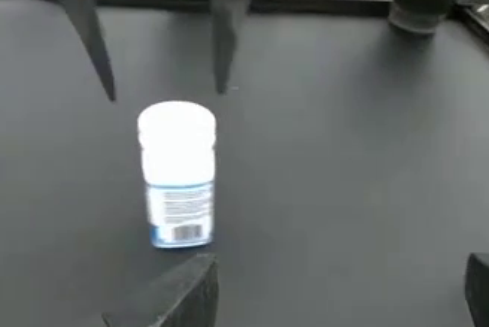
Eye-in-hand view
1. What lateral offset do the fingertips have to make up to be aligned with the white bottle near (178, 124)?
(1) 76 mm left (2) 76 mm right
1
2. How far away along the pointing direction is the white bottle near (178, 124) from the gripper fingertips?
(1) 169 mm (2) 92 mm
1
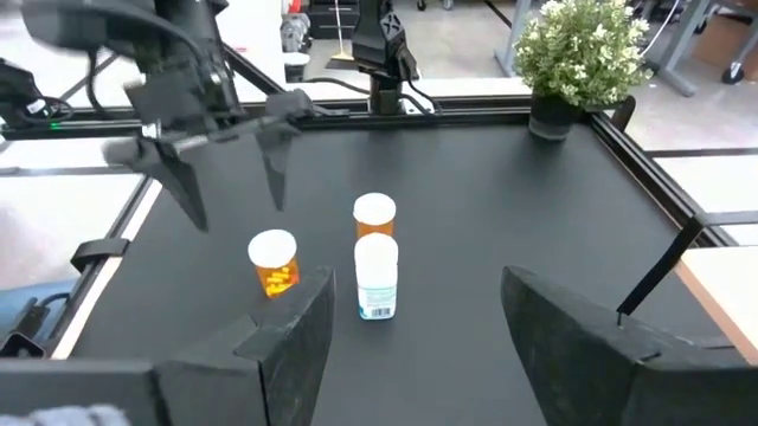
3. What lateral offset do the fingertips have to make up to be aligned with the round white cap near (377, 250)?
14 mm left
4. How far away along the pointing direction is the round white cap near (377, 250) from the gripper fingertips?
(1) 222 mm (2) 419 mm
1
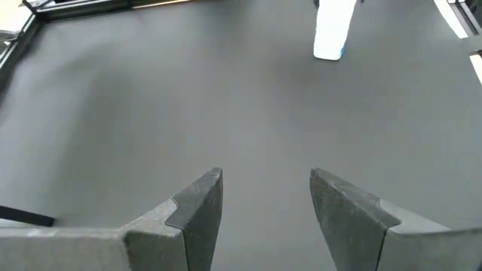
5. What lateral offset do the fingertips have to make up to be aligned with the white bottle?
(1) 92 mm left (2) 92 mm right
2
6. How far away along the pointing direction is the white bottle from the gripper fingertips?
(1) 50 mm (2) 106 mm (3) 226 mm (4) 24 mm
3
